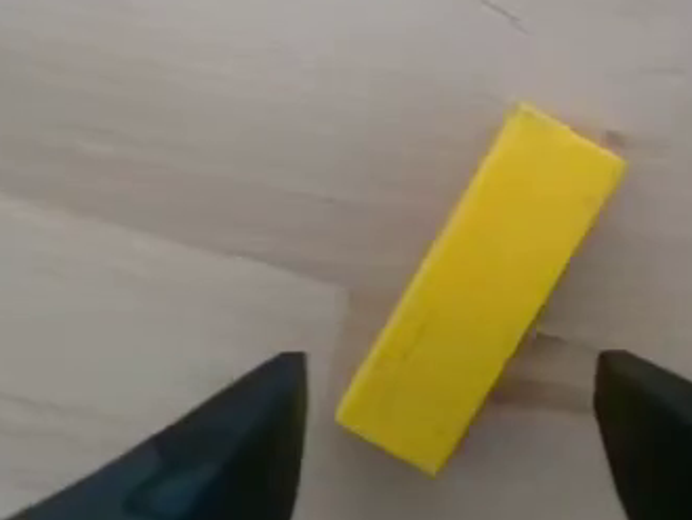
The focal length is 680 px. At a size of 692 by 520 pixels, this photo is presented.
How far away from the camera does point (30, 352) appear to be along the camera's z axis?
167 millimetres

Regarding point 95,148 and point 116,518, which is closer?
point 116,518

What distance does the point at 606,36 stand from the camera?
0.14m

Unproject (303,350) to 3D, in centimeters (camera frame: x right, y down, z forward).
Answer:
(-0.9, 2.1, 15.6)

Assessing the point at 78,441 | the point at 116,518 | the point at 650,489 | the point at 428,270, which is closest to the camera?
the point at 116,518

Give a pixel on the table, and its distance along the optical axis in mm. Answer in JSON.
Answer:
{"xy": [47, 140], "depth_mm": 159}

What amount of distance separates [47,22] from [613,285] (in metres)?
0.14

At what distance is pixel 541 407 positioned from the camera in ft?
0.49

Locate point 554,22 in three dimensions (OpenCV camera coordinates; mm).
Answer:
(43, -49, 138)

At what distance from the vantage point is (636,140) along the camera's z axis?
13.8 centimetres

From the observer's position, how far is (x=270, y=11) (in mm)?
147

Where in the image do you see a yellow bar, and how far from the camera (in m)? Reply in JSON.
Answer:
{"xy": [480, 293], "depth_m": 0.123}

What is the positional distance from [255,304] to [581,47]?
0.295 ft

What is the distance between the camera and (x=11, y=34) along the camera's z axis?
157 millimetres

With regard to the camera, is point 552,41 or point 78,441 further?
point 78,441

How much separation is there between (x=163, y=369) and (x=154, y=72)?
6.7 cm

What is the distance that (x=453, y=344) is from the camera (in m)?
0.12

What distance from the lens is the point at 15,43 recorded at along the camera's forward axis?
157 millimetres

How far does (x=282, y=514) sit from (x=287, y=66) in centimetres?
9.6
